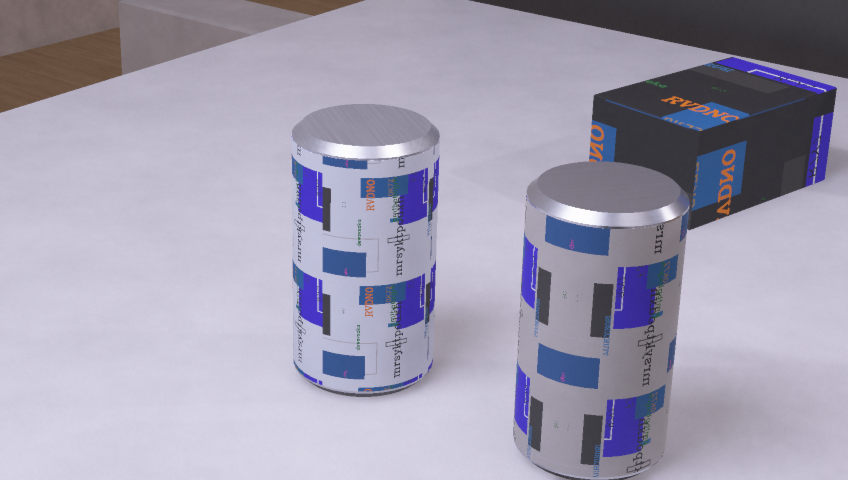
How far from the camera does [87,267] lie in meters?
0.846

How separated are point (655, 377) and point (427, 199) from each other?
13.0cm

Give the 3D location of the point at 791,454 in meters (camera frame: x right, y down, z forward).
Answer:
(0.160, 0.093, 0.685)

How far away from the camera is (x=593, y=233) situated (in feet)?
2.008

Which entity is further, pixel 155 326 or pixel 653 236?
pixel 155 326

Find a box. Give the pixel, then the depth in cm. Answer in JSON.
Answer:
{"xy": [720, 133], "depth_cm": 90.5}

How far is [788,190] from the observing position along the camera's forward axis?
97.2 centimetres

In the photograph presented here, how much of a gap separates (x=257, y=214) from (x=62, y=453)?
0.278 m

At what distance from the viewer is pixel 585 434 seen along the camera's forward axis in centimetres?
64.7

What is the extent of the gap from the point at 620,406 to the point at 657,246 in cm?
7.0

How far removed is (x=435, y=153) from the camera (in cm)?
69.5

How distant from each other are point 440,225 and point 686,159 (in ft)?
0.480

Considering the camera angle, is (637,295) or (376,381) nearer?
(637,295)

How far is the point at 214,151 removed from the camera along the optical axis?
1.017 metres

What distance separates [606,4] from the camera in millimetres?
1374

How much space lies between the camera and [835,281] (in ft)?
2.804

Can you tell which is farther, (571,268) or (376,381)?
(376,381)

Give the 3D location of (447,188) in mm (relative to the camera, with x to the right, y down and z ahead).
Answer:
(14, -32, 967)
